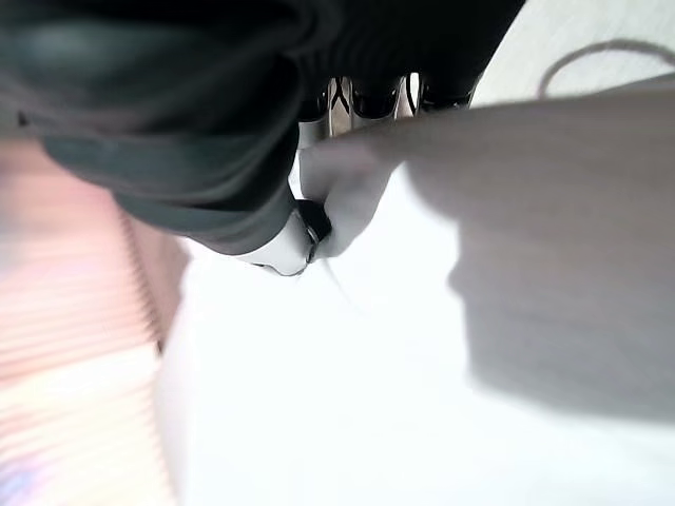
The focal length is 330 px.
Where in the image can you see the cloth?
(348, 186)

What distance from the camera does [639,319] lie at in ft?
0.277

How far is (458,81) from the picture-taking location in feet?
0.317

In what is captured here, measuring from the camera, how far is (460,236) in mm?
105

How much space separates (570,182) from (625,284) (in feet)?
0.100

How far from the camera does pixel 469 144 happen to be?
0.339ft

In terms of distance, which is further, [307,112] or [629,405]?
[307,112]

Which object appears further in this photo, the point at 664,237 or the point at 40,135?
the point at 664,237

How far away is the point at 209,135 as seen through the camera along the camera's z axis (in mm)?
61

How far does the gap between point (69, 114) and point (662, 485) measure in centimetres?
14.9

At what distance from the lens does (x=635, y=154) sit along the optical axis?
0.279 feet

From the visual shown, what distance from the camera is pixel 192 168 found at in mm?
63

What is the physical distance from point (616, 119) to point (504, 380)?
0.255 ft

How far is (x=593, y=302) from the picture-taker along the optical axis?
0.294 feet

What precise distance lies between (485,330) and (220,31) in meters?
0.101

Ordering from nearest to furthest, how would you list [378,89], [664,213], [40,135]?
[40,135]
[664,213]
[378,89]

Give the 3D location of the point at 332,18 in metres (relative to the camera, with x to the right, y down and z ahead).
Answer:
(0.002, -0.048, 0.064)

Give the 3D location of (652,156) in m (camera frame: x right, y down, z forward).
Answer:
(0.083, -0.028, 0.083)
